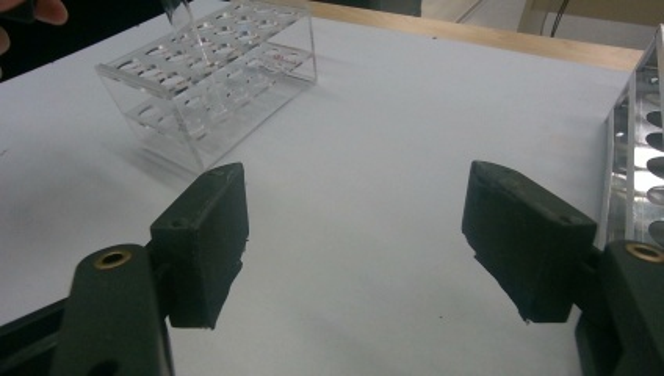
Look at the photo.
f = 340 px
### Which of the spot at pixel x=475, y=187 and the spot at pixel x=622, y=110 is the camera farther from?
The spot at pixel x=622, y=110

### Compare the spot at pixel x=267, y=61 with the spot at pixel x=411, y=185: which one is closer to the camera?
The spot at pixel x=411, y=185

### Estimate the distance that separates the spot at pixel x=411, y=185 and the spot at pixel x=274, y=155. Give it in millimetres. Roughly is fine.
Roughly 108 mm

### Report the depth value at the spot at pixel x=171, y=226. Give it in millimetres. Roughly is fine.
Roughly 69 mm

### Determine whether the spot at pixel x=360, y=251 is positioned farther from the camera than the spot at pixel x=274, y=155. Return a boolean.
False

